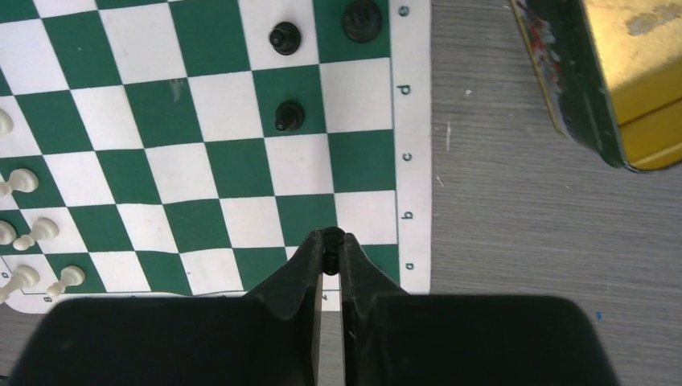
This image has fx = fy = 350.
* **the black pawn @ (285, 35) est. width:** 1.5 cm
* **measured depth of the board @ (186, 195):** 22.2 cm
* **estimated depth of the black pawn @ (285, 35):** 17.4 cm
